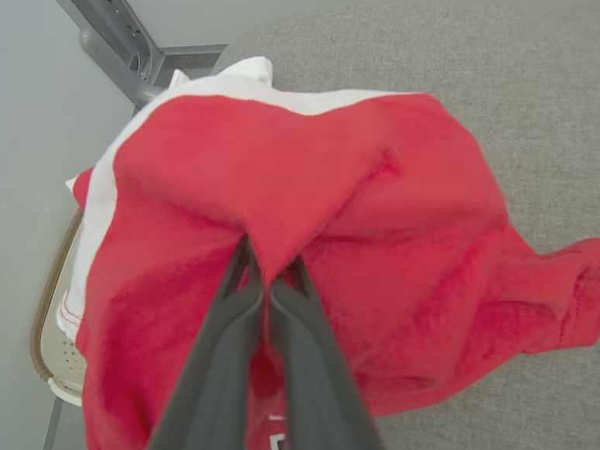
Query: Between pixel (x=13, y=89) and pixel (x=481, y=400), which is at greater depth?
a) pixel (x=13, y=89) b) pixel (x=481, y=400)
Result: a
Query: Is pixel (x=432, y=318) or pixel (x=472, y=424) the nearer one?
a) pixel (x=472, y=424) b) pixel (x=432, y=318)
Result: b
Query: Find out if pixel (x=472, y=18) is farther than 60 cm from the camera
a) Yes b) No
Result: b
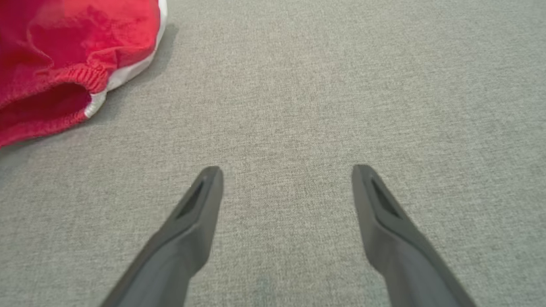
Query: Between pixel (x=368, y=36) and pixel (x=170, y=263), which is at greater depth?
a) pixel (x=368, y=36) b) pixel (x=170, y=263)
Result: a
Query: Is pixel (x=365, y=34) or pixel (x=487, y=87) the nearer one?
a) pixel (x=487, y=87) b) pixel (x=365, y=34)
Result: a
Query: Find out if pixel (x=24, y=230) is farther than 12 cm from the camera
a) Yes b) No
Result: a
